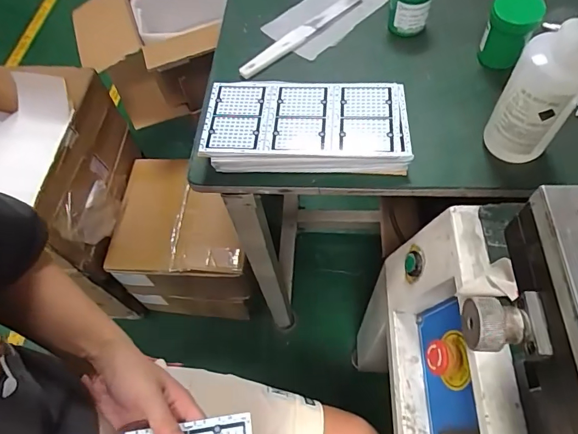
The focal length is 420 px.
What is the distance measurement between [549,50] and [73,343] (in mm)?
571

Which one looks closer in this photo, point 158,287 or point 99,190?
point 99,190

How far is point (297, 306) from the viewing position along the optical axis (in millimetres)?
1217

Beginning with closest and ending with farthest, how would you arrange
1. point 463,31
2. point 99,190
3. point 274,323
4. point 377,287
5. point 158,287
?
point 463,31 < point 377,287 < point 99,190 < point 158,287 < point 274,323

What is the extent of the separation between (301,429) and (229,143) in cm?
37.4

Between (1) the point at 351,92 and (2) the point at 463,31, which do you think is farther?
(2) the point at 463,31

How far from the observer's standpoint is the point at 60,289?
0.434m

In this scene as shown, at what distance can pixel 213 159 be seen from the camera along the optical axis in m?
0.524

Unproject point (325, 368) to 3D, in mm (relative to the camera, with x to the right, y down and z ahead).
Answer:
(95, 395, 1092)

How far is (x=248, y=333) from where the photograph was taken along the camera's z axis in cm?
116.4

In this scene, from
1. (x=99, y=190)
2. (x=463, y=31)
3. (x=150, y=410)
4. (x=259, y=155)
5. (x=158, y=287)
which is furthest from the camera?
(x=158, y=287)

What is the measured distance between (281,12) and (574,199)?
58.8cm

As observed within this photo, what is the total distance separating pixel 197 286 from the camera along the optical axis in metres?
0.975

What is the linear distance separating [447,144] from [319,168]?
0.183m

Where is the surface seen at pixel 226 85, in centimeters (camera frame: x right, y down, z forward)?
(-8.5, -18.0, 57.5)

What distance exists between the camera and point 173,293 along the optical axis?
3.357ft

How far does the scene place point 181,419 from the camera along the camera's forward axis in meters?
0.397

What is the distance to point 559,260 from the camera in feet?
0.824

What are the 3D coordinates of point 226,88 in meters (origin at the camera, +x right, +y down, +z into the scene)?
(-0.085, -0.176, 0.573)

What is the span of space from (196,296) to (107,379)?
2.074ft

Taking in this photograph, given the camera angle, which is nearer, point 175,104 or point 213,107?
point 213,107

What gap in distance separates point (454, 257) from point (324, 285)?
0.792m

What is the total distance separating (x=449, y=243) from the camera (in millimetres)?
473
